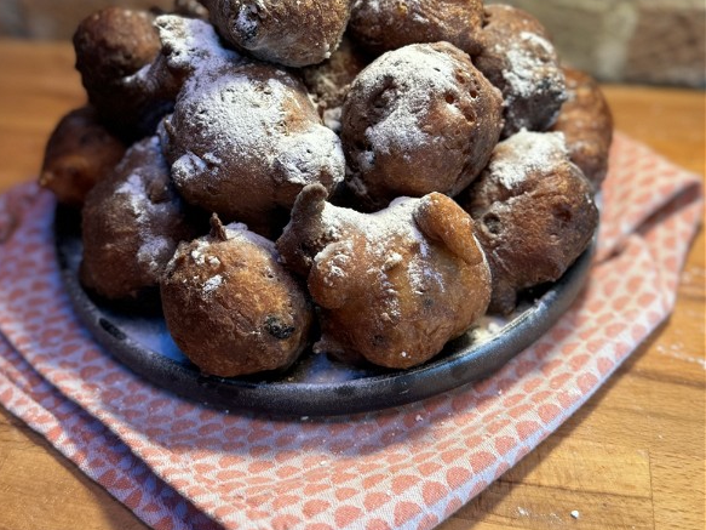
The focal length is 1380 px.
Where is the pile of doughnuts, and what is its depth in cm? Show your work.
Pixel: (326, 155)
Endpoints: (45, 170), (607, 141)
Size in the image = √((607 − 45)² + (170 − 141)²) = 563 px
Physical size ≈ 23.0 cm
Distance from the camera = focal length × physical size ÷ size in the image = 1380 × 23.0 ÷ 563 = 56.4 cm
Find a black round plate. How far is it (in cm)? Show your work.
Pixel: (310, 371)
Endpoints: (96, 338), (535, 338)
Size in the image = 535 − 96 = 439 px
Physical size ≈ 17.7 cm
Distance from the camera = focal length × physical size ÷ size in the image = 1380 × 17.7 ÷ 439 = 55.6 cm
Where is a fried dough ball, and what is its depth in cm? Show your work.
Pixel: (389, 275)
Endpoints: (280, 239), (486, 307)
Size in the image = √((486 − 280)² + (307 − 239)²) = 217 px
Physical size ≈ 8.4 cm
Distance from the camera = focal length × physical size ÷ size in the image = 1380 × 8.4 ÷ 217 = 53.4 cm
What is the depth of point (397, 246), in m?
0.534
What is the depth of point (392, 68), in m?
0.554
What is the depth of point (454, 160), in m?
0.550
